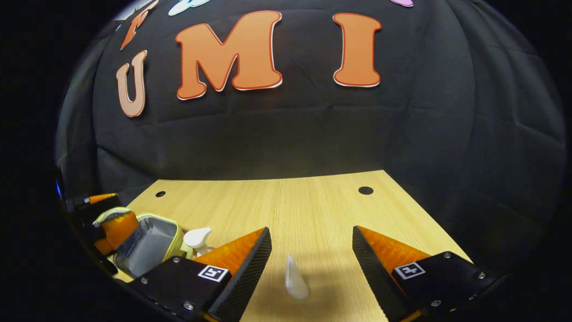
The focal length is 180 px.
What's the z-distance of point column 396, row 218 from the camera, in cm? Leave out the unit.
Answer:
40.2
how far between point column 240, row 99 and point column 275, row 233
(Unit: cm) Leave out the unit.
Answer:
45.7
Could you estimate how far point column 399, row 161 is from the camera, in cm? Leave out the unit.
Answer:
63.9
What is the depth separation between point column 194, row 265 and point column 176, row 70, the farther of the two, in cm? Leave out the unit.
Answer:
35.7
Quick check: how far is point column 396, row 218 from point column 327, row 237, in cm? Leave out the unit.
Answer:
21.3
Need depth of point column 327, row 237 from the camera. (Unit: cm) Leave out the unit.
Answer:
39.8
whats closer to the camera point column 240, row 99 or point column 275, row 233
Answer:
point column 275, row 233
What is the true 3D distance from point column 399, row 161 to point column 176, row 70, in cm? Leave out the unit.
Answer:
96.1
